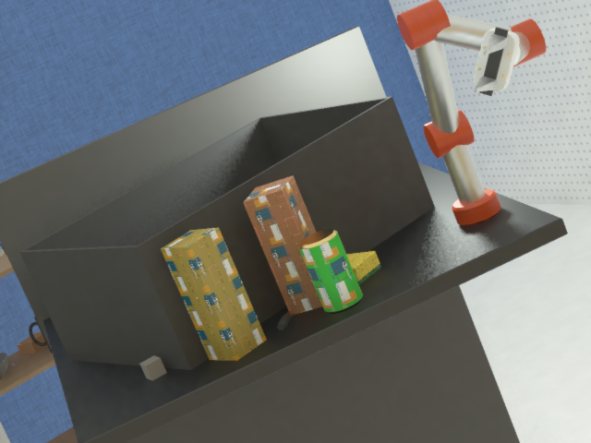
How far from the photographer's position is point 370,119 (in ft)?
8.326

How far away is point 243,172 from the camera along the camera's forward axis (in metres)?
2.848

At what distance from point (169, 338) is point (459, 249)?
1.611 ft

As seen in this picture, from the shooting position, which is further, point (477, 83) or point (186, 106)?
point (186, 106)

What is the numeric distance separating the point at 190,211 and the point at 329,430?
0.663 m

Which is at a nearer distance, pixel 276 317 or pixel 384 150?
pixel 276 317

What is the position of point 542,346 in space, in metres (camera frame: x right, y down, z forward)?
(0.736, 0.373, 4.276)

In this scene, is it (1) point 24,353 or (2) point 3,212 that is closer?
(2) point 3,212

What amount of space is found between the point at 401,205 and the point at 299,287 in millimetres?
335

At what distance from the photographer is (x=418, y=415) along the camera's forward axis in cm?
318.2

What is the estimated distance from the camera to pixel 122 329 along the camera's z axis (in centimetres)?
240.0

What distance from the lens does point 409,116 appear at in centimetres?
582.4

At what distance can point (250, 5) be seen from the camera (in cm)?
543.4

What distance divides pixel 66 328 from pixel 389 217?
60.9cm

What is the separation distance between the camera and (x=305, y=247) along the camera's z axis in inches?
88.46

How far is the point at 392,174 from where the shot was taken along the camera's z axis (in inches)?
100.98

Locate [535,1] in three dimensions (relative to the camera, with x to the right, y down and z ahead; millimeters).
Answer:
(847, -778, 5067)
